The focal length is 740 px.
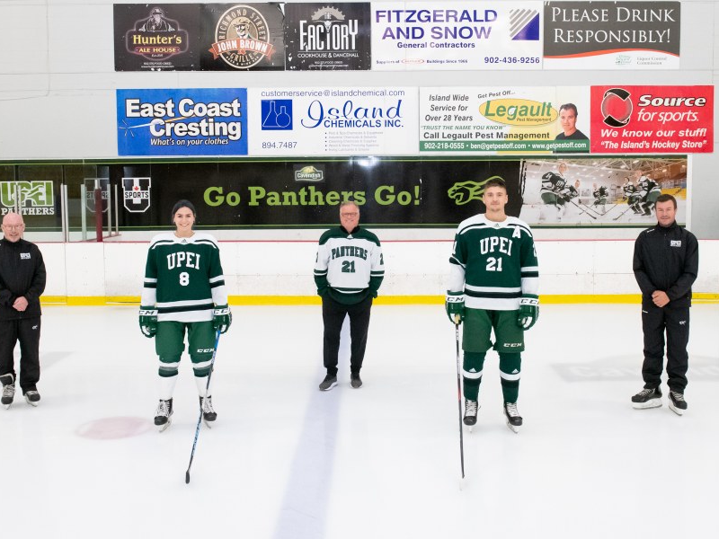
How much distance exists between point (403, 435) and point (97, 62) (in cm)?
1047

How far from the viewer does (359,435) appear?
456 centimetres

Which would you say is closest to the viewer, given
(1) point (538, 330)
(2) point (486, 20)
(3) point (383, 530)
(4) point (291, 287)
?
(3) point (383, 530)

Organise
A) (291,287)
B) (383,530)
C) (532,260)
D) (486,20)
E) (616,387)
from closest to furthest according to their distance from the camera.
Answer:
1. (383,530)
2. (532,260)
3. (616,387)
4. (291,287)
5. (486,20)

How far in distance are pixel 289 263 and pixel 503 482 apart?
7.19 m

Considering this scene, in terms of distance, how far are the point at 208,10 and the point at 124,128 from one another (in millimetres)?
2512

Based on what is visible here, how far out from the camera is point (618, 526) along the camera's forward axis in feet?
10.6

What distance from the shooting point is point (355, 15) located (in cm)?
1255

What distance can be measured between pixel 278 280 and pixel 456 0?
5.81m

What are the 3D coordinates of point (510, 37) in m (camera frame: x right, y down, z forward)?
(2.58, -3.96, 12.59)

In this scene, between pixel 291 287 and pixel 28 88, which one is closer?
pixel 291 287

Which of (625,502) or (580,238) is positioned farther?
(580,238)

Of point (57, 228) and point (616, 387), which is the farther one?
point (57, 228)

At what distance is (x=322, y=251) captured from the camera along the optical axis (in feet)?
18.7

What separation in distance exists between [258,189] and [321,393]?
7669mm

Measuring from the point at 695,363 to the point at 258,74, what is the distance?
8.78m

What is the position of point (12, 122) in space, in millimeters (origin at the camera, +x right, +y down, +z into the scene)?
(-6046, -2558, 12740)

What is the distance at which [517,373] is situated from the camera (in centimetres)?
463

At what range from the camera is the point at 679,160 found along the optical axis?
12739mm

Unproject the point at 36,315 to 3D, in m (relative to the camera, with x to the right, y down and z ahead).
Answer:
(-2.32, 0.33, 5.25)

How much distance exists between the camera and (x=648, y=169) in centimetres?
1269

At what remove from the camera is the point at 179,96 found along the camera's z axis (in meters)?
12.7

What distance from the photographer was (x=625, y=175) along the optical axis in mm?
12696
